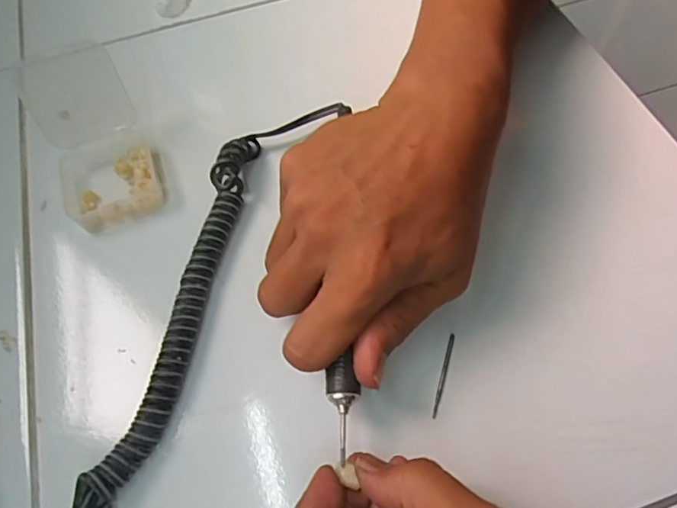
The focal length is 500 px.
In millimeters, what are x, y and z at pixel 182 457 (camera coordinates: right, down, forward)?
(-75, 98, 238)

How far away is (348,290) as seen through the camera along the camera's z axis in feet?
0.683

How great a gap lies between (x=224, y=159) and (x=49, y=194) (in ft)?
0.390

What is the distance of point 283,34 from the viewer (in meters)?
0.440

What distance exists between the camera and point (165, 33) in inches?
15.50

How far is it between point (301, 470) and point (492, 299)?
0.132 metres

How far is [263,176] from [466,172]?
0.455 feet

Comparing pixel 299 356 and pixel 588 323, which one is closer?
pixel 299 356

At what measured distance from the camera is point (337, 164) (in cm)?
22.7

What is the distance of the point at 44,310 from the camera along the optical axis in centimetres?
28.2

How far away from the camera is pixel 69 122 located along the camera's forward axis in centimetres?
30.5

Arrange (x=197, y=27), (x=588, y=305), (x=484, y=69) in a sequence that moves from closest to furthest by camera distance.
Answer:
(x=484, y=69), (x=588, y=305), (x=197, y=27)

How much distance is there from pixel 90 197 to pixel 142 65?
16.7 centimetres

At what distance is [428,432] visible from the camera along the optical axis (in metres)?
0.240

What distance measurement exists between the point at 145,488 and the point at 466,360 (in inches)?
6.59

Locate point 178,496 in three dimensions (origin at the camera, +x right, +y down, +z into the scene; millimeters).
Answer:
(-75, 114, 232)

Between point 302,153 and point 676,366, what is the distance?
214 mm

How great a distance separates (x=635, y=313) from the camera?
0.264 m

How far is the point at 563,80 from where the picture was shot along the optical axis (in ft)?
1.114

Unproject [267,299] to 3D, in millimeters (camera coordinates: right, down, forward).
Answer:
(-35, 22, 245)

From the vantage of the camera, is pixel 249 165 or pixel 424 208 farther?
pixel 249 165

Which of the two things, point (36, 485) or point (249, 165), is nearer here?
point (36, 485)

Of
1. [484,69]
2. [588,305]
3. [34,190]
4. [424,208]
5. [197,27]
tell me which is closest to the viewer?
[424,208]
